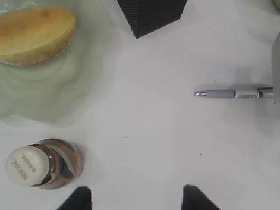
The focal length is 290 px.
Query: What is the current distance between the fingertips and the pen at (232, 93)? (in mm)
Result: Approx. 330 millimetres
